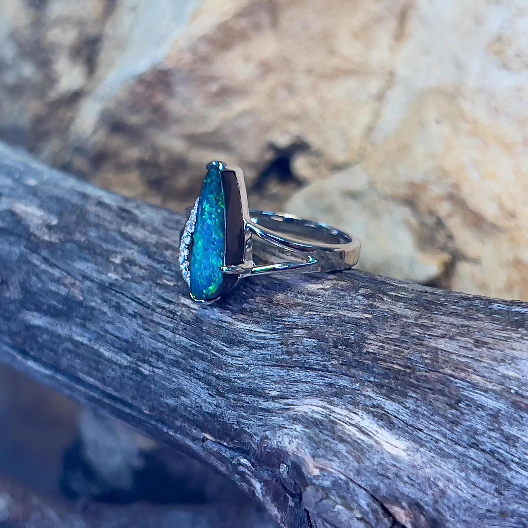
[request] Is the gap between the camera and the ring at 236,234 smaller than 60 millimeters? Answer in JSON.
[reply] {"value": false}
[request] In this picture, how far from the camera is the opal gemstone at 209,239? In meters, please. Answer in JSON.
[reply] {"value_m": 0.082}
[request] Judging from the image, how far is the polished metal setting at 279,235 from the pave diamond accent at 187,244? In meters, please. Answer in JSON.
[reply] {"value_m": 0.012}
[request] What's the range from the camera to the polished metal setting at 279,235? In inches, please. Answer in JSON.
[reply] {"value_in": 3.2}
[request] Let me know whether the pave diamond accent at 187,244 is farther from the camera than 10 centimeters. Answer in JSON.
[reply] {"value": false}
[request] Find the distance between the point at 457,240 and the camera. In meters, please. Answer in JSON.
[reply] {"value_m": 0.093}
